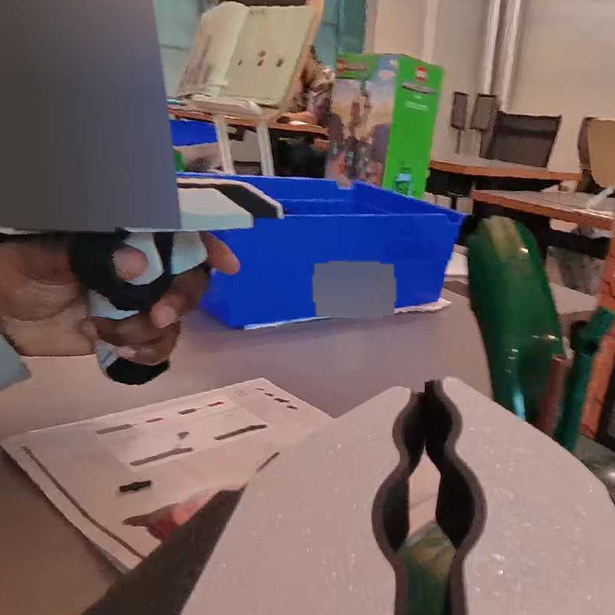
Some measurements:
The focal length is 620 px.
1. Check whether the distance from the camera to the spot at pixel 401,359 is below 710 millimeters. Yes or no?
Yes.
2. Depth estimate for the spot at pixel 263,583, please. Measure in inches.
Its depth is about 3.0 inches.
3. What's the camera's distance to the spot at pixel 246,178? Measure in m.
Close to 0.785 meters.
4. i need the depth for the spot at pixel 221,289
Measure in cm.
57.9 centimeters from the camera.
